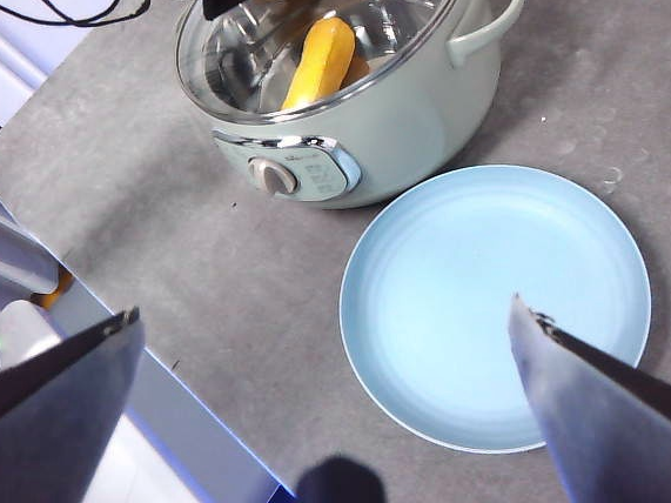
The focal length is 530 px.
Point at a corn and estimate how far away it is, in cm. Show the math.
Position in the image: (320, 60)
Edge pixels: (299, 60), (346, 76)
Size in the image = √((346 − 299)² + (76 − 60)²) = 50 px
Real size ≈ 4.2 cm
Distance from the camera = focal length × real size ÷ size in the image = 530 × 4.2 ÷ 50 = 44.5 cm
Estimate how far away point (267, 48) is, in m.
0.47
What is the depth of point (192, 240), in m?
0.51
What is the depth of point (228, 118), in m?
0.38
